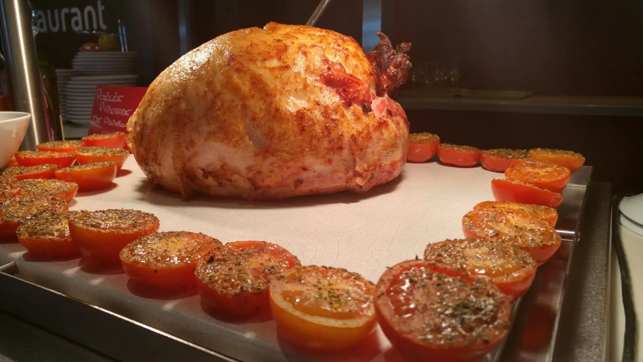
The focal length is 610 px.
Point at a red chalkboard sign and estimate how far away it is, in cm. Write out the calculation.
Location: (114, 107)
Opposite edges: (87, 133), (144, 87)
Size in the image = √((144 − 87)² + (133 − 87)²) = 73 px
Actual size ≈ 10.2 cm
Distance from the camera = focal length × actual size / size in the image = 610 × 10.2 / 73 = 85.2 cm
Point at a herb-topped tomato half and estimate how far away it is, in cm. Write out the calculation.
Location: (485, 263)
Opposite edges: (424, 249), (535, 274)
Size in the image = √((535 − 424)² + (274 − 249)²) = 114 px
Actual size ≈ 7.1 cm
Distance from the camera = focal length × actual size / size in the image = 610 × 7.1 / 114 = 38.0 cm
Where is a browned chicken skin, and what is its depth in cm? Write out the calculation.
Location: (274, 115)
Opposite edges: (129, 130), (399, 105)
Size in the image = √((399 − 129)² + (130 − 105)²) = 271 px
Actual size ≈ 24.6 cm
Distance from the camera = focal length × actual size / size in the image = 610 × 24.6 / 271 = 55.4 cm
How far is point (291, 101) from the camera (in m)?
0.542
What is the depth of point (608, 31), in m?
1.005
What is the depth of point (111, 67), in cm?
101.6
